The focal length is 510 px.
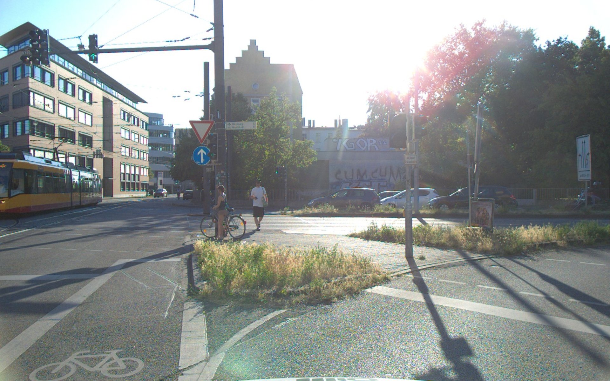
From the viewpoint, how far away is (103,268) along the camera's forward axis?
33.0 ft

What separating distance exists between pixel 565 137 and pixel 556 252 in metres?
30.4

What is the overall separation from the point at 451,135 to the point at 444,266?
117 ft

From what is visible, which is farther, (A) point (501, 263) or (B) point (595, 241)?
(B) point (595, 241)

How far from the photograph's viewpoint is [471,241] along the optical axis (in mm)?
13307

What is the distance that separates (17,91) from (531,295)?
74929mm

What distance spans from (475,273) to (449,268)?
654mm

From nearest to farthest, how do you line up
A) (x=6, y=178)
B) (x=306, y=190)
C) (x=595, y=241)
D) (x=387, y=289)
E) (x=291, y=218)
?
(x=387, y=289), (x=595, y=241), (x=291, y=218), (x=6, y=178), (x=306, y=190)

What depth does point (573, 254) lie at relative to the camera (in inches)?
476

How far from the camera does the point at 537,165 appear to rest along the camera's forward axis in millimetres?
40408

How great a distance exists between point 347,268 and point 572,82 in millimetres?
41801

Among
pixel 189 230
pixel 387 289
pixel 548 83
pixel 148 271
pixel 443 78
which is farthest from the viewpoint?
pixel 443 78

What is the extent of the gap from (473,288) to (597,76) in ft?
128

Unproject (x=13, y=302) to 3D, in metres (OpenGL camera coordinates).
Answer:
(-4.07, -1.50, -7.05)

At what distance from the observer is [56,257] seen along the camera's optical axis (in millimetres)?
11583

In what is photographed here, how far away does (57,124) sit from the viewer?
242 feet

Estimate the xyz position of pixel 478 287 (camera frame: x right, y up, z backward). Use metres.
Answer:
(2.65, -1.50, -8.07)

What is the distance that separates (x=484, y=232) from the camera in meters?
13.6

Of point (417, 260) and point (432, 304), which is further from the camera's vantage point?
point (417, 260)

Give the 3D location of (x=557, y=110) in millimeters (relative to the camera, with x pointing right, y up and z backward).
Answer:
(19087, 5685, -39584)

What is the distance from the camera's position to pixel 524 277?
9122 millimetres

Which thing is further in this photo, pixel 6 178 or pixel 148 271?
pixel 6 178

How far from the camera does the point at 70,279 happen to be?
349 inches
